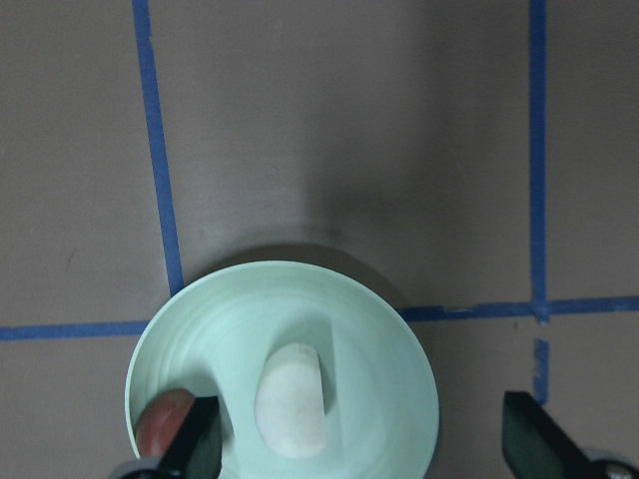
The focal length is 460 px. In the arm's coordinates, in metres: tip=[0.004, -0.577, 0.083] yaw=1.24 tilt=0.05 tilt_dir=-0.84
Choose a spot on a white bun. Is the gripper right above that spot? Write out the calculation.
White bun: at (292, 399)
Spot straight below the gripper: (349, 317)
Gap right in the picture ~ -0.034 m
Gap up in the picture ~ -0.050 m
Picture right, in the arm's axes = (cos(yaw), sin(yaw)) = (cos(1.24), sin(1.24)) = (0.325, 0.946)
Picture up, in the arm's axes = (-sin(yaw), cos(yaw)) = (-0.946, 0.325)
Move = gap right * picture right + gap up * picture up = -0.034 * (0.325, 0.946) + (-0.050) * (-0.946, 0.325) = (0.036, -0.048) m
Target = tip + move = (0.004, -0.577) + (0.036, -0.048) = (0.040, -0.625) m
Distance to move = sqrt(0.036**2 + (-0.048)**2) = 0.060 m
Lined up (within 0.02 m)? 0.060 >= 0.02, so no
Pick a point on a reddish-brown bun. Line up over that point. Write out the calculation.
Reddish-brown bun: at (164, 420)
Spot straight below the gripper: (349, 317)
Gap right in the picture ~ -0.103 m
Gap up in the picture ~ -0.053 m
Picture right, in the arm's axes = (cos(yaw), sin(yaw)) = (cos(1.24), sin(1.24)) = (0.325, 0.946)
Picture up, in the arm's axes = (-sin(yaw), cos(yaw)) = (-0.946, 0.325)
Move = gap right * picture right + gap up * picture up = -0.103 * (0.325, 0.946) + (-0.053) * (-0.946, 0.325) = (0.017, -0.115) m
Target = tip + move = (0.004, -0.577) + (0.017, -0.115) = (0.021, -0.692) m
Distance to move = sqrt(0.017**2 + (-0.115)**2) = 0.116 m
Already lined up (within 0.02 m)? 0.116 >= 0.02, so no
